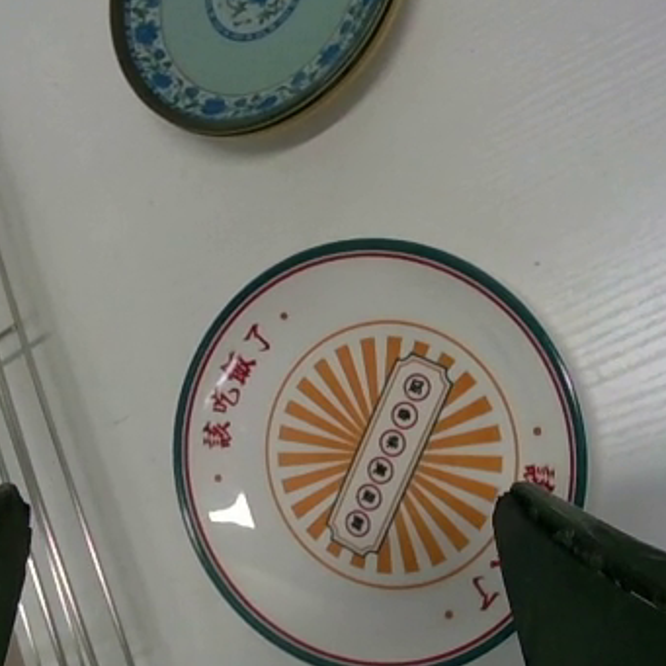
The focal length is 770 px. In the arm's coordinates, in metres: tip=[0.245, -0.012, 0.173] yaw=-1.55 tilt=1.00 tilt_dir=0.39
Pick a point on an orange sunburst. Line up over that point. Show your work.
Orange sunburst: pixel (459, 461)
Going straight down, the gripper lands at: (474, 458)
Gap right in the picture: about -0.006 m
Gap up in the picture: about -0.001 m
Picture right, in the arm's axes = (cos(yaw), sin(yaw)) = (cos(-1.55), sin(-1.55)) = (0.021, -1.000)
Picture up, in the arm's axes = (-sin(yaw), cos(yaw)) = (1.000, 0.021)
Move = gap right * picture right + gap up * picture up = -0.006 * (0.021, -1.000) + (-0.001) * (1.000, 0.021) = (-0.001, 0.006) m
New position = tip + move = (0.245, -0.012) + (-0.001, 0.006) = (0.244, -0.006) m
Distance to move = sqrt((-0.001)^2 + 0.006^2) = 0.006 m
Lined up already (within 0.02 m)? 0.006 < 0.02, so yes
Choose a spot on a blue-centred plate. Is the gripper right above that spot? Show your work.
Blue-centred plate: pixel (260, 4)
Going straight down, the gripper lands at: (474, 458)
Gap right in the picture: about -0.089 m
Gap up in the picture: about 0.206 m
Picture right, in the arm's axes = (cos(yaw), sin(yaw)) = (cos(-1.55), sin(-1.55)) = (0.021, -1.000)
Picture up, in the arm's axes = (-sin(yaw), cos(yaw)) = (1.000, 0.021)
Move = gap right * picture right + gap up * picture up = -0.089 * (0.021, -1.000) + 0.206 * (1.000, 0.021) = (0.204, 0.093) m
New position = tip + move = (0.245, -0.012) + (0.204, 0.093) = (0.449, 0.081) m
Distance to move = sqrt(0.204^2 + 0.093^2) = 0.224 m
Lined up (within 0.02 m)? 0.224 >= 0.02, so no
